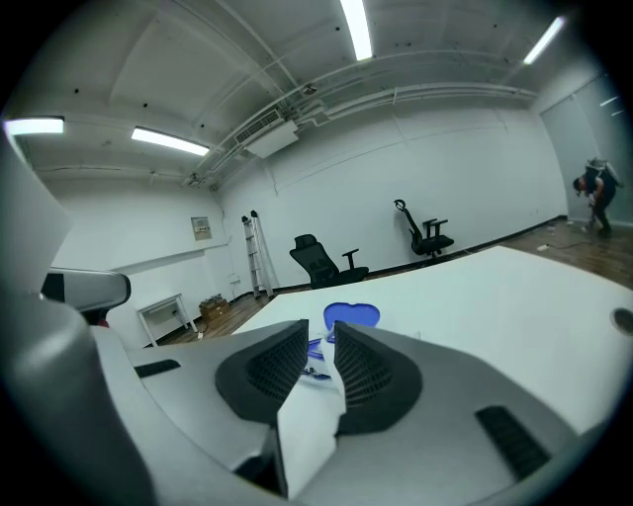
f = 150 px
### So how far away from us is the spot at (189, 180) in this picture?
8.4 ft

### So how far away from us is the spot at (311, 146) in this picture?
8.3 ft

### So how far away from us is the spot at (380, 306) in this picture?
1.1 ft

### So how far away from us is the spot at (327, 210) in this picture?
8.6 ft

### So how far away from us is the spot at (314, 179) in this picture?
8.6 ft

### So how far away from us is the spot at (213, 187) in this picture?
10.8 ft

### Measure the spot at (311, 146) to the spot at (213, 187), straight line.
9.0 ft

